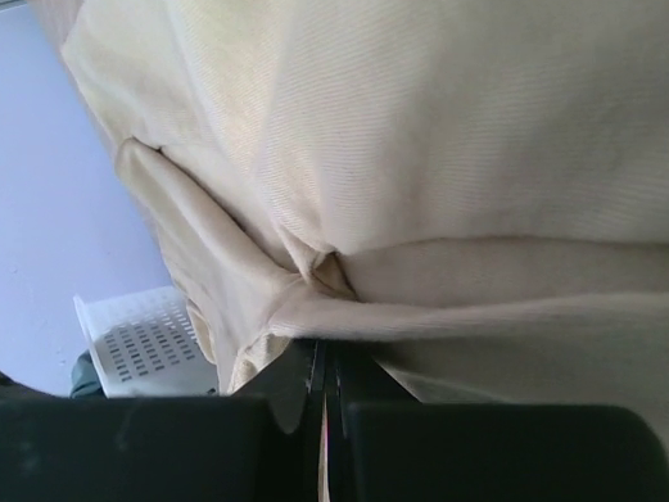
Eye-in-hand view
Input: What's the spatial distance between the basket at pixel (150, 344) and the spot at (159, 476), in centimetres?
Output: The distance from the basket at pixel (150, 344) to the spot at (159, 476) is 47.0 cm.
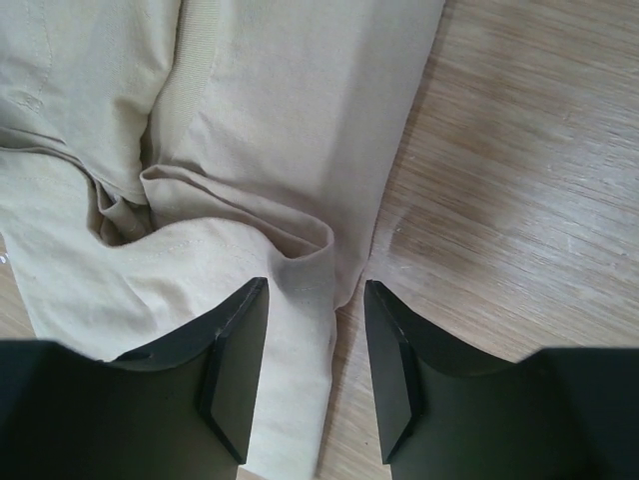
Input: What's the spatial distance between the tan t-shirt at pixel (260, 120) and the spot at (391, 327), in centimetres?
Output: The distance from the tan t-shirt at pixel (260, 120) to the spot at (391, 327) is 9.7 cm.
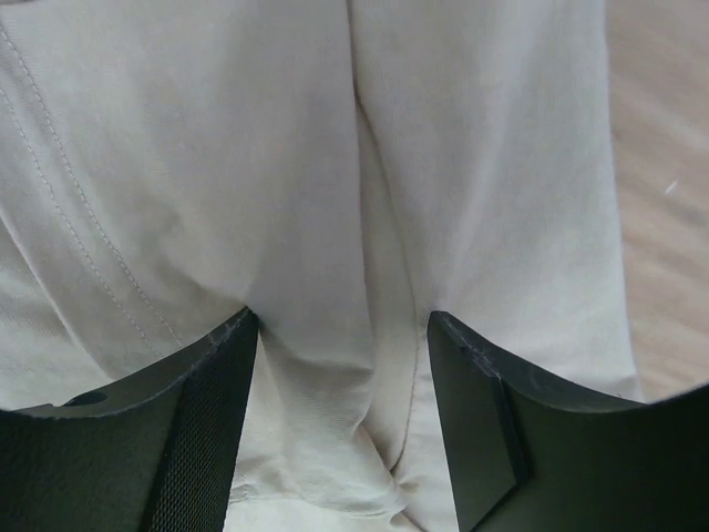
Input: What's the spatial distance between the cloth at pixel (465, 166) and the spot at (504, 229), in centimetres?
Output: The distance from the cloth at pixel (465, 166) to the spot at (504, 229) is 2.7 cm.
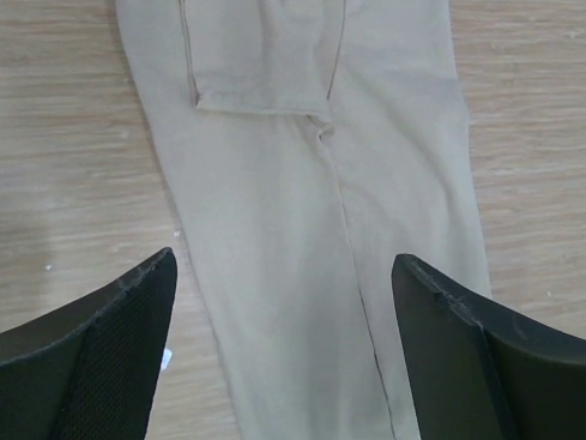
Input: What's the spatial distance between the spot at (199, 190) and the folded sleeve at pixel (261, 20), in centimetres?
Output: The distance from the spot at (199, 190) to the folded sleeve at pixel (261, 20) is 11.4 cm.
